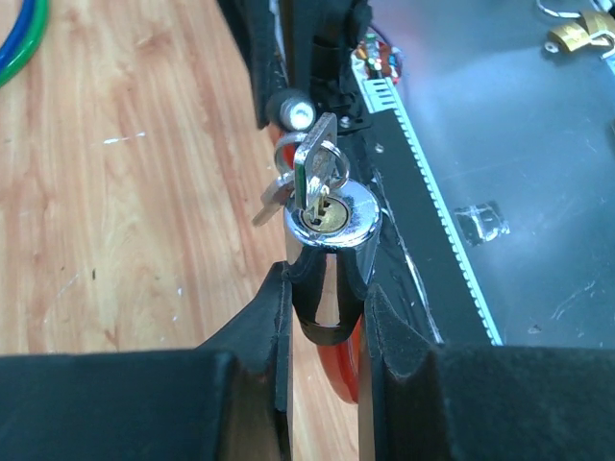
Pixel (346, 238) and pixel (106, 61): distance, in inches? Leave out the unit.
20.3
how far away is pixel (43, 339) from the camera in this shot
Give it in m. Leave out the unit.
0.389
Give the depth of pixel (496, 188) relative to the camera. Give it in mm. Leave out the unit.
478
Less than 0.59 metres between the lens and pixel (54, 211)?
Yes
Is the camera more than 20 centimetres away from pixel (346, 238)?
No
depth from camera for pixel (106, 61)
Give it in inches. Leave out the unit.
20.2
